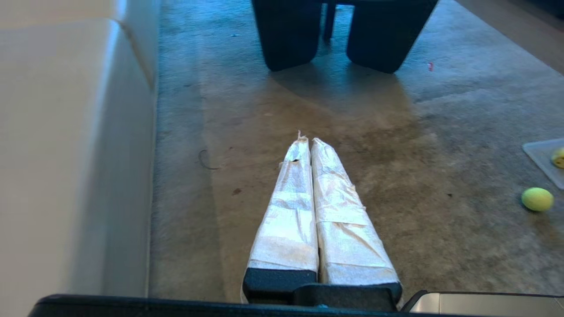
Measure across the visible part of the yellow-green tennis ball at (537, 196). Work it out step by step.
Physical span ≈ 6.5 cm
Edges: (537, 187), (537, 211)
Apparent span = 211 - 187 = 24 px
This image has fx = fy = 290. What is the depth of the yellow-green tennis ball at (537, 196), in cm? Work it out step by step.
Depth = focal length × physical span / apparent span = 290 × 6.5 / 24 = 78.5 cm
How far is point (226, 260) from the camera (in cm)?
73.0
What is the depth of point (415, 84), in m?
1.169
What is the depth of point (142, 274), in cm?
51.9
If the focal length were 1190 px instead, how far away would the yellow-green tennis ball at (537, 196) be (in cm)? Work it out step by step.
Depth = focal length × physical span / apparent span = 1190 × 6.5 / 24 = 322.3 cm
